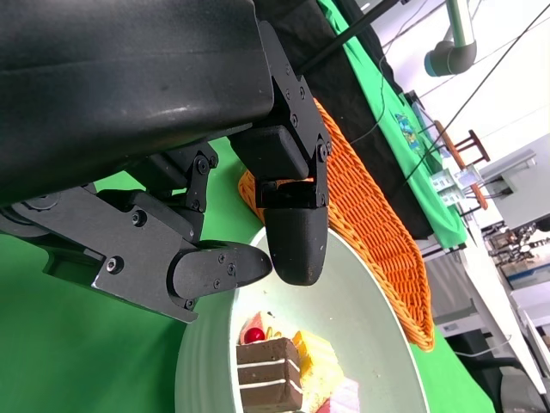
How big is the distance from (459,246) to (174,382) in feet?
3.207

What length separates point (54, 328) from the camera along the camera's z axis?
0.178 m

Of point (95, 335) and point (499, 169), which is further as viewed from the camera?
point (499, 169)

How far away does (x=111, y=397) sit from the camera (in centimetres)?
18.2

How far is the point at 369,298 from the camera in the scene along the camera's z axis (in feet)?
0.888

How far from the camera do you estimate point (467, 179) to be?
944 mm

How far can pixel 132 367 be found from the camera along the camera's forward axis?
0.199 m

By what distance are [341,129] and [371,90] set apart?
0.417 feet

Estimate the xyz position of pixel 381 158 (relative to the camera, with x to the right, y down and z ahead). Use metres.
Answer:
(0.281, -0.134, 0.943)

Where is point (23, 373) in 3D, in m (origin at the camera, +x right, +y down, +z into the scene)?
(-0.122, 0.079, 0.157)

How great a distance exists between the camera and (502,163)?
1389 mm

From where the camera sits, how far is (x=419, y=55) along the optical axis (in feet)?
5.392

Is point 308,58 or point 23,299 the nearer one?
point 23,299

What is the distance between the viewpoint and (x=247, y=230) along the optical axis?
0.357m

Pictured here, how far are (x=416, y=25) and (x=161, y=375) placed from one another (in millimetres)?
1819

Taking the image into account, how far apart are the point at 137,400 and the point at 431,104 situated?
1917mm

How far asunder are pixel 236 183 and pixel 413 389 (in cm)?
25.6

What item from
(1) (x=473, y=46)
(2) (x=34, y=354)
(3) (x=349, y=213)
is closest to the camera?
(2) (x=34, y=354)

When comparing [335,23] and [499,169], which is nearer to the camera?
[335,23]

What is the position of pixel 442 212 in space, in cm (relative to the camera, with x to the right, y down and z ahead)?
(46.0, 1.5, 96.2)

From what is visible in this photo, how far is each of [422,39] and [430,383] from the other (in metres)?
1.594

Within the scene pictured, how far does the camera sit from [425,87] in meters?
1.722

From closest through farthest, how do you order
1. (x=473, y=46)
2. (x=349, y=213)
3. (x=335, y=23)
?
(x=349, y=213) → (x=335, y=23) → (x=473, y=46)
